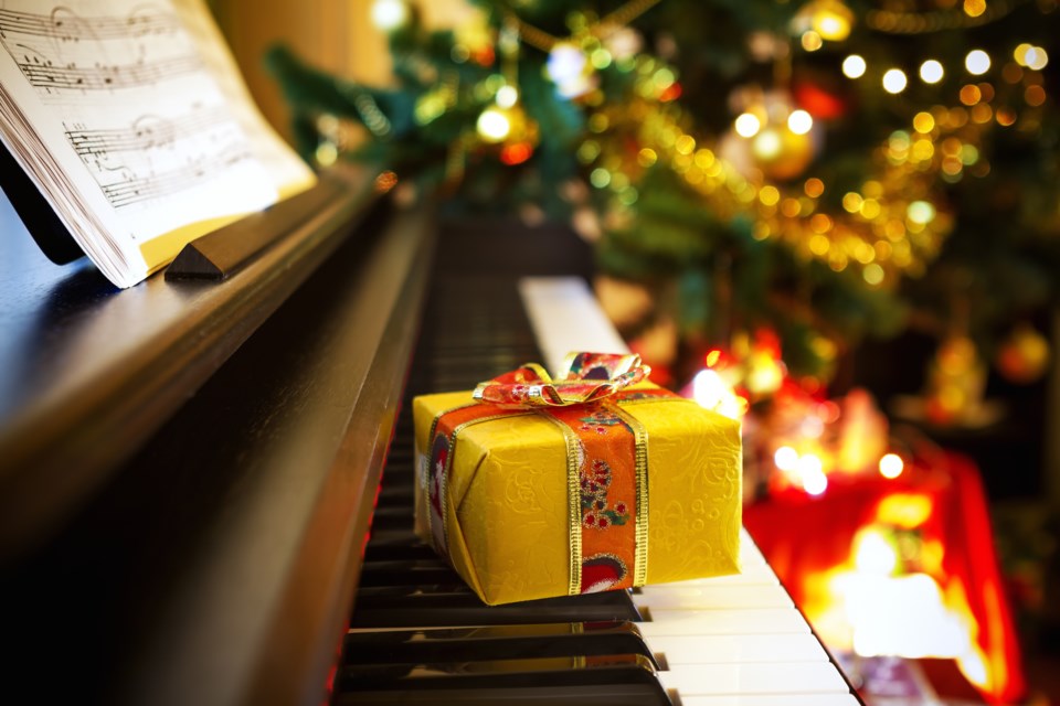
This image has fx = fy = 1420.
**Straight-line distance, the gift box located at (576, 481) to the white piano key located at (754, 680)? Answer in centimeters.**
7.9 centimeters

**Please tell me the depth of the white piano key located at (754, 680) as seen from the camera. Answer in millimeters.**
422 millimeters

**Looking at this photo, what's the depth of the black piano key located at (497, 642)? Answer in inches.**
16.6 inches

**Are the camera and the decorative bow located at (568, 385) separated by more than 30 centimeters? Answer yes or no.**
Yes

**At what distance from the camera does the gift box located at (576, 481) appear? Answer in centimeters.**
43.7 centimeters

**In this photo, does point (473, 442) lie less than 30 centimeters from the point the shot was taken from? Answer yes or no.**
No

